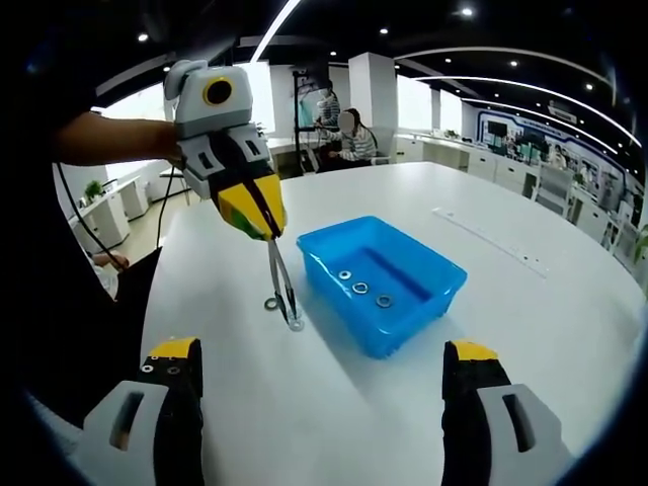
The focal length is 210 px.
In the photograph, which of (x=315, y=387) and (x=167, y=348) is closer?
(x=167, y=348)

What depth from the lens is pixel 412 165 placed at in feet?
2.894

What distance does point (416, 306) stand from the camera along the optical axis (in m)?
0.219

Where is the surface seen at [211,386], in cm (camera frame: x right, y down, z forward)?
(-10.5, 12.8, 14.6)

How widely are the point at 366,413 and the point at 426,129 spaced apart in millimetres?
5977

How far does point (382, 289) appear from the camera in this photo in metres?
0.248

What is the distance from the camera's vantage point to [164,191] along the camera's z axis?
10.616ft

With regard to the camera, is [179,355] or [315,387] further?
[315,387]

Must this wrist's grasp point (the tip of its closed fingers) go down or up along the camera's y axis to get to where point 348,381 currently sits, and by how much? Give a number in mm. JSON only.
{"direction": "down", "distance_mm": 52}

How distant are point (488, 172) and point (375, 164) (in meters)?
1.364

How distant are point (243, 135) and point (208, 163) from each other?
51 mm

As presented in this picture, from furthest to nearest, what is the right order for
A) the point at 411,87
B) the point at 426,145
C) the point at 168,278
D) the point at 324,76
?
the point at 411,87 > the point at 426,145 > the point at 324,76 > the point at 168,278

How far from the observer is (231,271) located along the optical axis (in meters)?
0.292

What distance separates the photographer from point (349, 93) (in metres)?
3.724

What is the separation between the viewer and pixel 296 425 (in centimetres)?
12.2

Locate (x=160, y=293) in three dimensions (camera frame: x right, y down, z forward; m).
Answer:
(-0.249, 0.069, 0.249)

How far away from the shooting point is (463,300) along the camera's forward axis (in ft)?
0.719

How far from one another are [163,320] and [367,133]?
2237 mm

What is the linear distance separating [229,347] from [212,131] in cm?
21.3

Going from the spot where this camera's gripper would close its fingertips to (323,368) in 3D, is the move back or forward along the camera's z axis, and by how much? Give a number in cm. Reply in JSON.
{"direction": "forward", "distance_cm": 4.4}

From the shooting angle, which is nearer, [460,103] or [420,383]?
[420,383]

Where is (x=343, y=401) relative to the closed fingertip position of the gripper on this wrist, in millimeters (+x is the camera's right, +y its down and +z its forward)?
(11, 63, 15)

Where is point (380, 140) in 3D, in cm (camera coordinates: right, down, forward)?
(61.8, -120.4, 212.9)

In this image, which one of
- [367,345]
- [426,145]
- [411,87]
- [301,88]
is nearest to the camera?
[367,345]

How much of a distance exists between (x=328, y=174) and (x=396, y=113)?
13.695 feet

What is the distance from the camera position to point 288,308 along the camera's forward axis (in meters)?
0.232

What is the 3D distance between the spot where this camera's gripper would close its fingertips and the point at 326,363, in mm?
64
